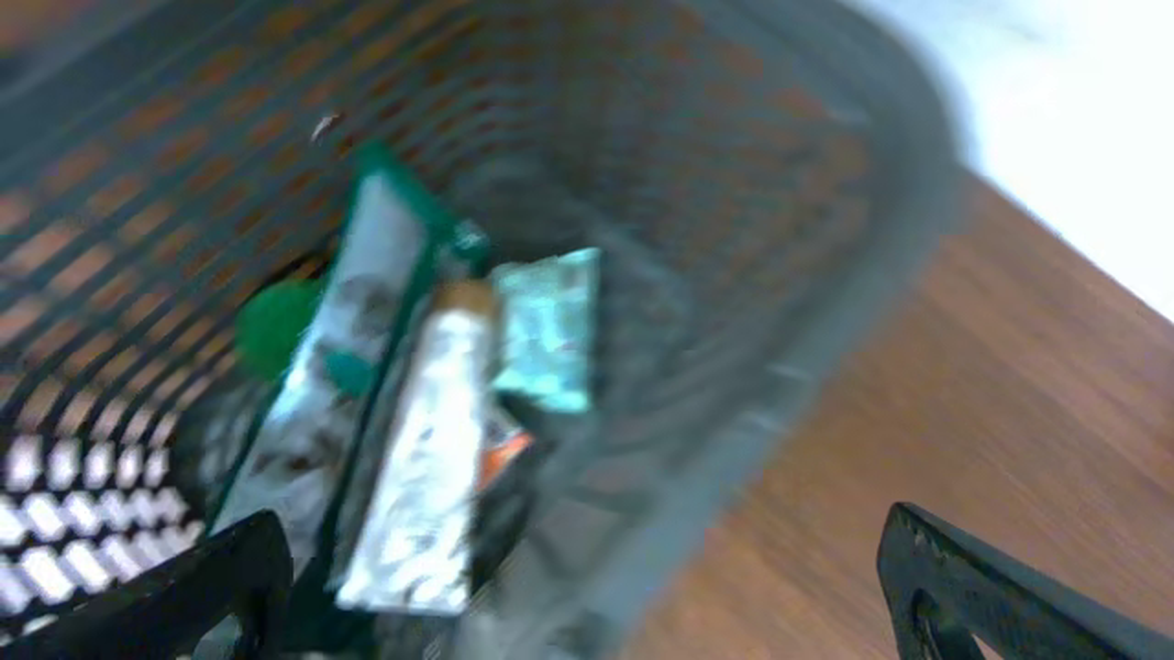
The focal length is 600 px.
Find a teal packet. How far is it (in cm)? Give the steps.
Position in the image: (547, 330)
Edge pixels: (501, 327), (594, 332)
Apparent span = sqrt((594 - 501)^2 + (332 - 327)^2) = 93 px
True span ≈ 6.8 cm
Distance from the camera = focal length * true span / apparent span = 600 * 6.8 / 93 = 43.9 cm
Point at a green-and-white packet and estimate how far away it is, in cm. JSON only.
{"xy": [358, 296], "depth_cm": 35.2}
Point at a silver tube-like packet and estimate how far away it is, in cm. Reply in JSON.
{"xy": [431, 479], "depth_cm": 37.0}
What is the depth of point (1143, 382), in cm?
52.7
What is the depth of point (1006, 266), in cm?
55.1
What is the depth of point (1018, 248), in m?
0.56
